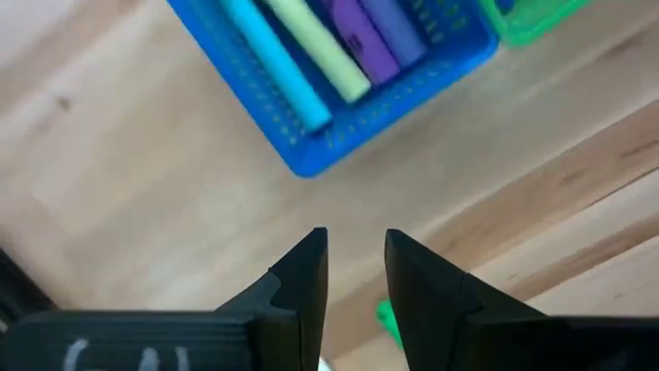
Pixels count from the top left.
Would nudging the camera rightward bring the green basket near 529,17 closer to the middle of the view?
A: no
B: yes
B
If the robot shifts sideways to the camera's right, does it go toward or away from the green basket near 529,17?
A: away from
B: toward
B
